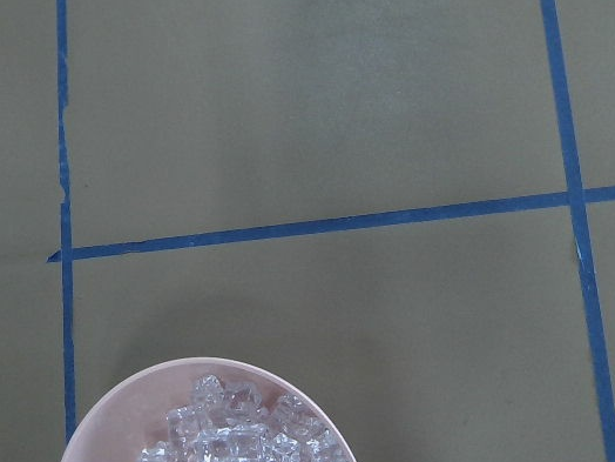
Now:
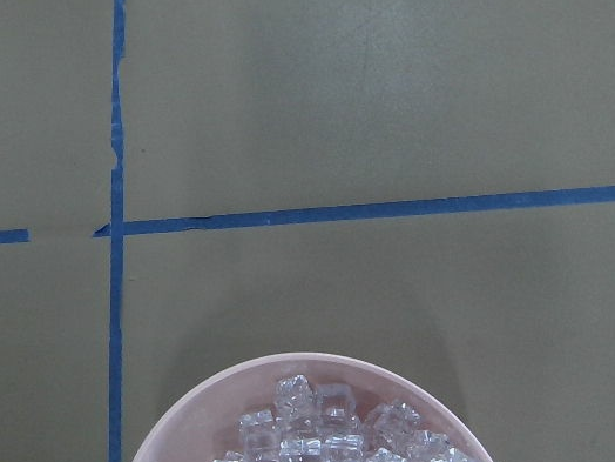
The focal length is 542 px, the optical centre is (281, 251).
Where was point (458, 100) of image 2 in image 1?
[348, 133]
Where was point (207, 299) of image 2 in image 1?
[143, 312]
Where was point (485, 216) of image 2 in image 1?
[372, 233]
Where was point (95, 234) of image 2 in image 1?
[49, 260]
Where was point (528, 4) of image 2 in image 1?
[406, 46]
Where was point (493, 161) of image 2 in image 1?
[378, 185]
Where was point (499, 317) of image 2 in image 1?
[385, 319]
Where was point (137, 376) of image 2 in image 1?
[88, 381]
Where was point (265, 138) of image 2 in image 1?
[188, 171]
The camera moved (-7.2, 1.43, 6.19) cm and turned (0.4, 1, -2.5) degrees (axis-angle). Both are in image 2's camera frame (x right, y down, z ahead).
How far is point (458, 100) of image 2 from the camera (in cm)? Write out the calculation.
Match in image 1: (348, 133)
Lens distortion: small
With the camera's turn undone = (348, 133) rotated by (-0.4, -1, 2.5) degrees = (343, 140)
Shift in x = 343 - 458 = -115 px
Pixels from centre = 343 - 281 = 62 px
Depth = (focal length * move right - pixels from centre * move ahead) / shift = (542 * (-7.2) - 62 * 6.19) / (-115) = (-3902.4 - 383.78) / (-115) = -4286.18 / (-115) = 37.3 cm
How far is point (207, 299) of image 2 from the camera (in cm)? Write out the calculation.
Match in image 1: (143, 312)
Lens distortion: small
With the camera's turn undone = (143, 312) rotated by (-0.4, -1, 2.5) degrees = (130, 310)
Shift in x = 130 - 207 = -77 px
Pixels from centre = 130 - 281 = -151 px
Depth = (focal length * move right - pixels from centre * move ahead) / shift = (542 * (-7.2) - (-151) * 6.19) / (-77) = (-3902.4 - (-934.69)) / (-77) = -2967.71 / (-77) = 38.5 cm
